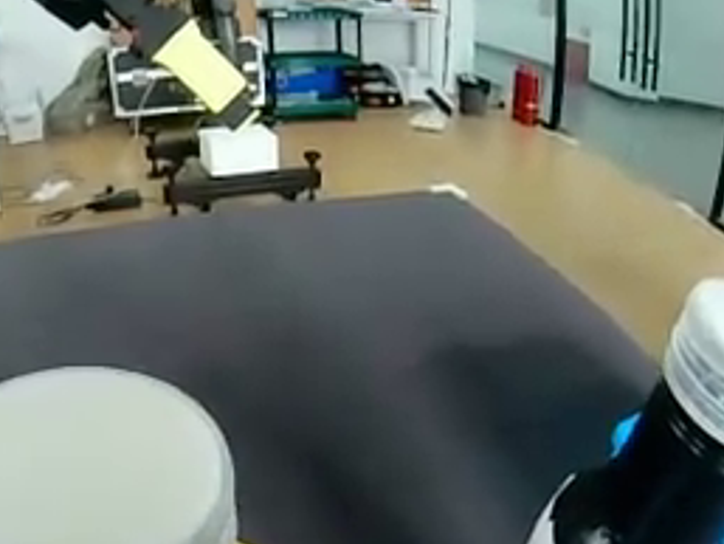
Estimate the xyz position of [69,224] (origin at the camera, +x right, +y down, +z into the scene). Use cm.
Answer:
(-122.6, -22.3, 231.0)

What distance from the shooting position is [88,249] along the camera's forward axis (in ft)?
1.696

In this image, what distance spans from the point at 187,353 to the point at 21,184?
2846 mm

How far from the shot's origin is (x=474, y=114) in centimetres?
439.4

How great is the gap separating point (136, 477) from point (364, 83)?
4407 millimetres

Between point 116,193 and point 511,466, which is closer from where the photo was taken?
point 511,466

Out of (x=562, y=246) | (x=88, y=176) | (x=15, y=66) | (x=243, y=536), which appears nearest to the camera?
(x=243, y=536)

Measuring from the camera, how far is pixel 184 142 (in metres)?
2.744

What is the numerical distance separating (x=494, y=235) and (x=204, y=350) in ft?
1.168

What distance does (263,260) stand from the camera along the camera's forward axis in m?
0.530

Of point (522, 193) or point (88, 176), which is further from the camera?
point (522, 193)

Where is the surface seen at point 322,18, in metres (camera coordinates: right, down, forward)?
(-0.156, -1.808, 4.055)

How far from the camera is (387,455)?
34.1cm

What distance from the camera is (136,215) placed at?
2430mm

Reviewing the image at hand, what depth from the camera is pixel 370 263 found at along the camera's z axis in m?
0.546

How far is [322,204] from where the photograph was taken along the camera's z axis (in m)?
0.650

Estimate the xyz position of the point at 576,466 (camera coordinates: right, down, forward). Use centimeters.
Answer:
(14.5, 11.3, 35.1)

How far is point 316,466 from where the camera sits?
32.6 cm

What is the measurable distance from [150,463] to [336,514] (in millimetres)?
251

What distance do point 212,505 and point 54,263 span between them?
1.621 feet

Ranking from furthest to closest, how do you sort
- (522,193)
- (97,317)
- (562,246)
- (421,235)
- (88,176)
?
(522,193), (88,176), (562,246), (421,235), (97,317)

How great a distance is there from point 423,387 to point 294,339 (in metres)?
0.101

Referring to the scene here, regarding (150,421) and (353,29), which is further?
(353,29)
